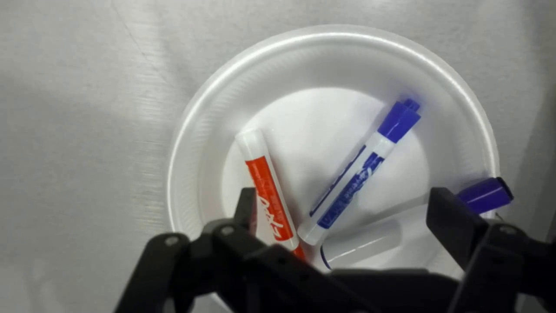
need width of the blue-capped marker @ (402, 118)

1.6 cm

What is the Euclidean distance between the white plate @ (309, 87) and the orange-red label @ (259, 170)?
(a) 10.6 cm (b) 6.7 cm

(b)

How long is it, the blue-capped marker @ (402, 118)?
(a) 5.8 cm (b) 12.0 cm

(b)

